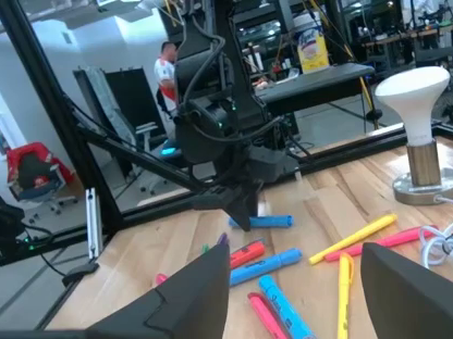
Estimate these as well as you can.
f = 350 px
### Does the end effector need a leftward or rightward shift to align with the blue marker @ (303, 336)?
Right

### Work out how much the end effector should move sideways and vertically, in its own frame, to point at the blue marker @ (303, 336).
Right: 23 millimetres, down: 168 millimetres

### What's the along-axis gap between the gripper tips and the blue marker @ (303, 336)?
152 millimetres

